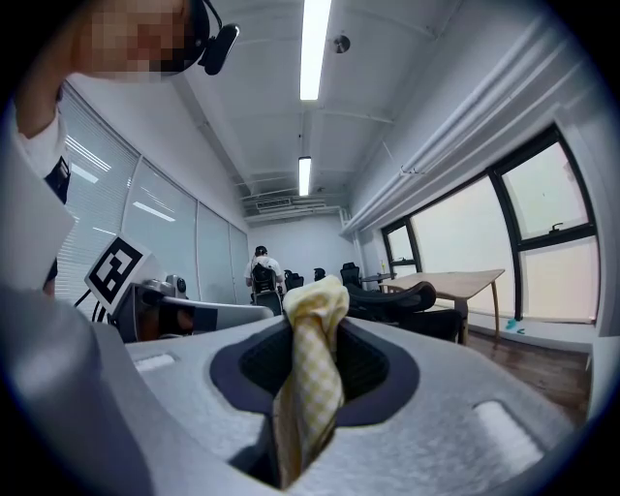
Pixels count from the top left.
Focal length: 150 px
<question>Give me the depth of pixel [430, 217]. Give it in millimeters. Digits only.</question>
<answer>2112</answer>
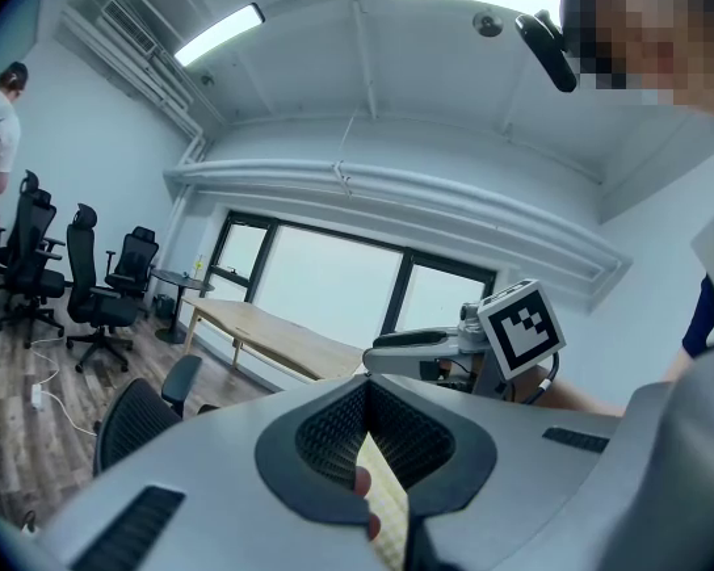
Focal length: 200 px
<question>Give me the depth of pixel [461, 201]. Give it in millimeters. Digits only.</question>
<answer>1314</answer>
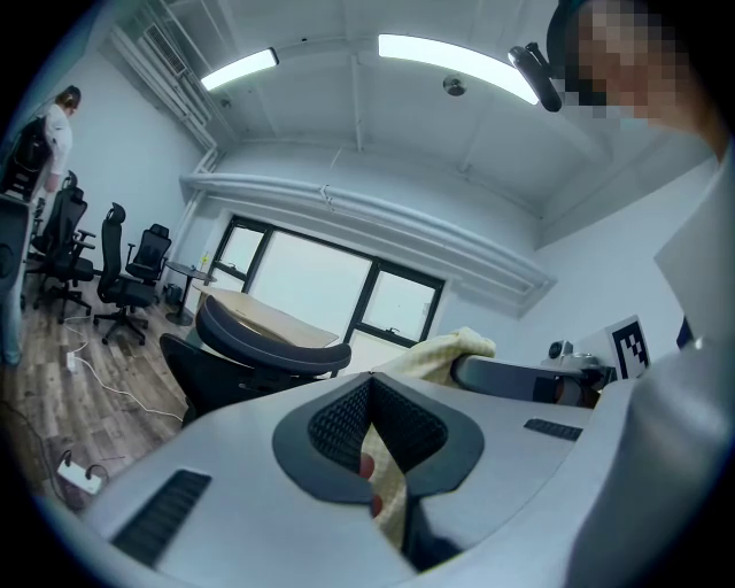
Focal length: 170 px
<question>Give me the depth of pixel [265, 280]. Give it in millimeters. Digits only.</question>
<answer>2469</answer>
